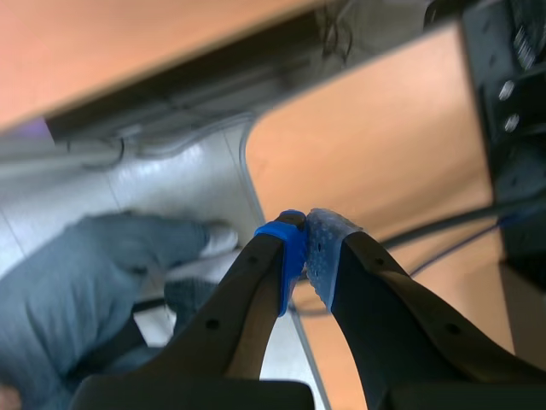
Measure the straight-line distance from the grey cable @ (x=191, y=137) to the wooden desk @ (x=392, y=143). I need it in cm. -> approx 86 centimetres
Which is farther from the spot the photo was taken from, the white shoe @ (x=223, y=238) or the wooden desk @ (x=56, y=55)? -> I'd go with the white shoe.
